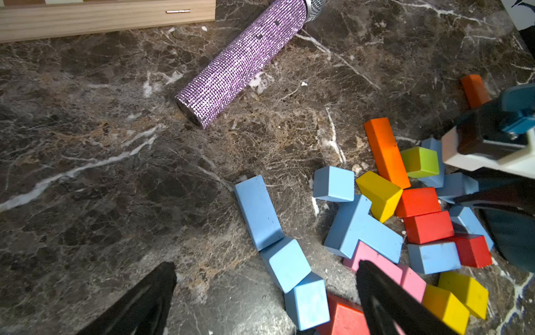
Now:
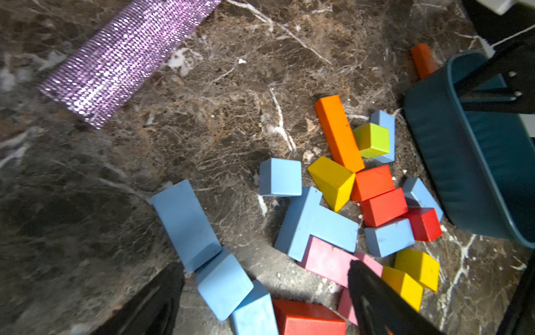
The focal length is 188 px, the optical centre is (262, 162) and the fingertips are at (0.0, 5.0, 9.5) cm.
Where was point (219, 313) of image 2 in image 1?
[284, 285]
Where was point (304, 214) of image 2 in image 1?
[355, 218]
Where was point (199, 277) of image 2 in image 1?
[267, 255]
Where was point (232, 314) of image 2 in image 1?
[294, 289]
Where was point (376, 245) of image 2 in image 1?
[420, 262]
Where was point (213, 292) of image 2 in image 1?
[280, 267]
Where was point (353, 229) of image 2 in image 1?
[398, 241]
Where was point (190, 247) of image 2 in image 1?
[261, 229]
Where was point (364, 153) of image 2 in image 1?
[413, 173]
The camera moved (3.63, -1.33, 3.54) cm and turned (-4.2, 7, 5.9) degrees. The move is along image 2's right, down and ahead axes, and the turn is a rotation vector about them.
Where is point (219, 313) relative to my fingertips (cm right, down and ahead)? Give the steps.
Same point in image 1: (284, 285)
Lens distortion: small
Without the rotation = (284, 285) rotated by (4.2, -7, -5.9) degrees = (272, 264)
Disparity in x = 272 - 219 = 53 px
Pixels from centre = 272 - 262 = 10 px
Depth = (focal length * move right - pixels from centre * move ahead) / disparity = (188 * 3.63 - 10 * 3.54) / 53 = (682.44 - 35.4) / 53 = 647.04 / 53 = 12.2 cm
Right of the camera ~ -2.8 cm
Down from the camera ~ 9.2 cm
From the fingertips = (right, down, depth) - fingertips = (-2.8, 9.2, 12.2) - (0.0, 5.0, 9.5) = (-2.8, 4.2, 2.7) cm
Between the fingers? no
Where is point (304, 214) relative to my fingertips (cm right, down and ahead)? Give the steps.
Same point in image 1: (355, 218)
Lens distortion: small
Without the rotation = (355, 218) rotated by (4.2, -7, -5.9) degrees = (331, 193)
Disparity in x = 331 - 304 = 27 px
Pixels from centre = 331 - 262 = 69 px
Depth = (focal length * move right - pixels from centre * move ahead) / disparity = (188 * 3.63 - 69 * 3.54) / 27 = (682.44 - 244.26) / 27 = 438.18 / 27 = 16.2 cm
Right of the camera ~ 3.6 cm
Down from the camera ~ 4.2 cm
From the fingertips = (right, down, depth) - fingertips = (3.6, 4.2, 16.2) - (0.0, 5.0, 9.5) = (3.6, -0.8, 6.7) cm
Between the fingers? no
